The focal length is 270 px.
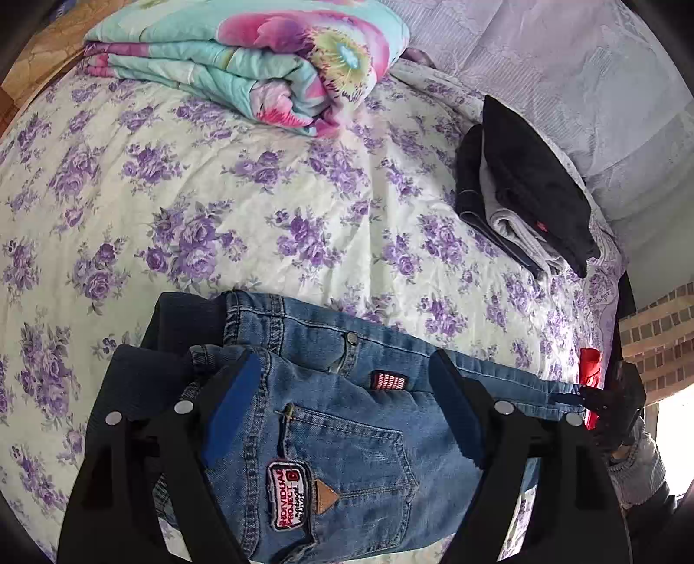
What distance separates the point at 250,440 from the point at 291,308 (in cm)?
8.9

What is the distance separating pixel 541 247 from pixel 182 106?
1.650 feet

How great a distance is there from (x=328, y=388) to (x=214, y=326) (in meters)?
0.079

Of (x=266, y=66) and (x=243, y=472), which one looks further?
(x=266, y=66)

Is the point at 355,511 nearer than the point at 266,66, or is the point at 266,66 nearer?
the point at 355,511

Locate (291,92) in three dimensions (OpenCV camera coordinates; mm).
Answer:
(-50, -182, 201)

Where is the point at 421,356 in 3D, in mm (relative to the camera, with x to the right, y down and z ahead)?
(66, 61, 214)

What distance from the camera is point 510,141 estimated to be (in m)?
0.290

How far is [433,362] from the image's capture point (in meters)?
0.110

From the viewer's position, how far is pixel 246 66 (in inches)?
7.07

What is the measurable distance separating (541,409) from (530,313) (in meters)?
0.156

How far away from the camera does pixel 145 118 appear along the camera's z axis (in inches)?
6.71

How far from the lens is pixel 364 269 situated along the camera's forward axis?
23.1 cm

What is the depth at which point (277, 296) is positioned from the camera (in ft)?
0.573

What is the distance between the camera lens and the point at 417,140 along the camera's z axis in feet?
1.154

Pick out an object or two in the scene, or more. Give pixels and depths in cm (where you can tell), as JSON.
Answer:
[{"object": "flowered bed", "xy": [174, 195], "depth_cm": 16.9}, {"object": "folded turquoise floral blanket", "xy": [260, 57]}, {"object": "lilac pillow", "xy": [564, 65]}]

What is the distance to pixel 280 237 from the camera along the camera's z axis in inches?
7.67

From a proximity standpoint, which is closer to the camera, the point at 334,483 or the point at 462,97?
the point at 334,483
